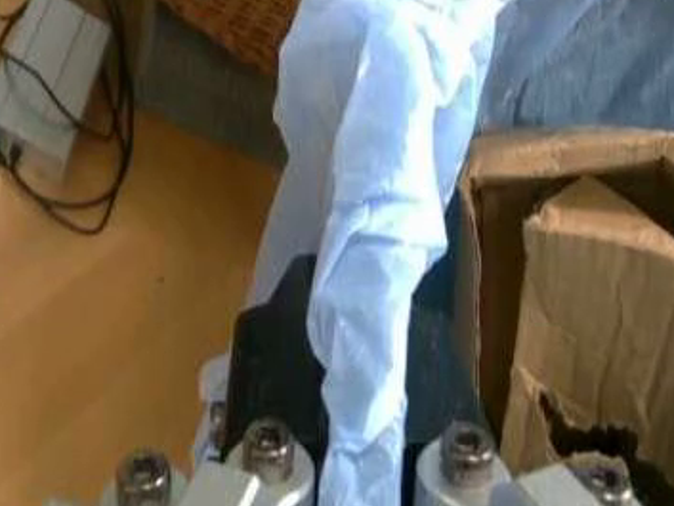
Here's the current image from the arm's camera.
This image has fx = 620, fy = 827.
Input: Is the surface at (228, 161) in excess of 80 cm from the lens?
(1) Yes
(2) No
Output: 1
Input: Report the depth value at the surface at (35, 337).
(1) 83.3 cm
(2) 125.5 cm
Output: 1
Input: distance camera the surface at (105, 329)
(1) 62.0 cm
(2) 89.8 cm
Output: 2
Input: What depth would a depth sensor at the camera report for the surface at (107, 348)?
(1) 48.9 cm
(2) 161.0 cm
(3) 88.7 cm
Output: 3
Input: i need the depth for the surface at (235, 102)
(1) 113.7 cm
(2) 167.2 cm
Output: 1
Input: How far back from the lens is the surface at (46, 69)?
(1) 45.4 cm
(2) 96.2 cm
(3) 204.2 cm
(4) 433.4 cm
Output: 2
